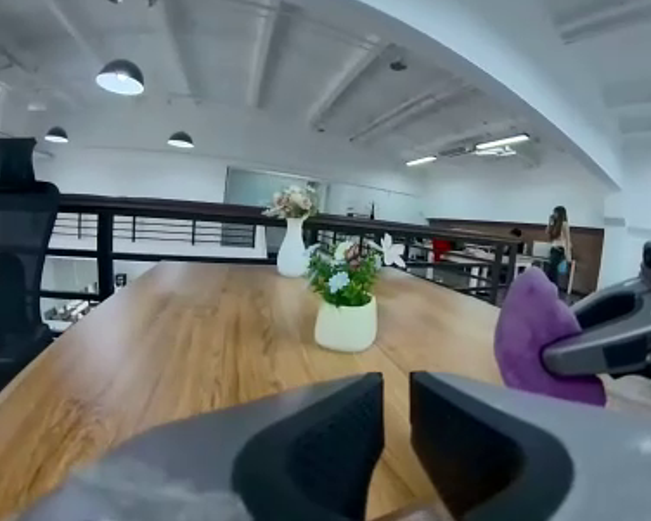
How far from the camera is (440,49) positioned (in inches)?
47.89

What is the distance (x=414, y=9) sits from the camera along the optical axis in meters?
1.090

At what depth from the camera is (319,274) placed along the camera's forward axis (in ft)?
1.429

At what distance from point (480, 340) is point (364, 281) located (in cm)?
28.9

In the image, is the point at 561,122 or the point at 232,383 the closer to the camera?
the point at 232,383

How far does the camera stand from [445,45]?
117.6 centimetres

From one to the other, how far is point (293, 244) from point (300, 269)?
3.44 inches

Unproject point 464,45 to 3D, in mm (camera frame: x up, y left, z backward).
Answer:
(1430, -853, -1228)

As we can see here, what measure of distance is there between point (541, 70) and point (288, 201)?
272.4cm

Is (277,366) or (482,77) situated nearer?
(277,366)

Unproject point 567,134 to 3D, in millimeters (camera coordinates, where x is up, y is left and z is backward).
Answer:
(1249, -2332, -1700)

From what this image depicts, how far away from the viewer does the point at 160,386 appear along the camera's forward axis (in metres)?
0.301

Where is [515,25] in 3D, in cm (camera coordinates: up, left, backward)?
(211.4, -156.8, -137.9)

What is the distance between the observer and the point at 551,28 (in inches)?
56.81

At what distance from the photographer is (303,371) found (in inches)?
14.70

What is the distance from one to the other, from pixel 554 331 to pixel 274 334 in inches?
17.18

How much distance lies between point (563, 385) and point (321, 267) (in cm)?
35.9

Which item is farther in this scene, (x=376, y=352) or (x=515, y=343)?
(x=376, y=352)

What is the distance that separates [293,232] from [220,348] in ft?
1.807

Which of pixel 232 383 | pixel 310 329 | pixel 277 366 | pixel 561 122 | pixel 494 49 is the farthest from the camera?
pixel 561 122

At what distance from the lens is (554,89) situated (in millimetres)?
1630

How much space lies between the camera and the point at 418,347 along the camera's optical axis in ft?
1.476

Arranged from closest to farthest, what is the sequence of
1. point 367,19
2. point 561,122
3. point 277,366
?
point 277,366 < point 367,19 < point 561,122
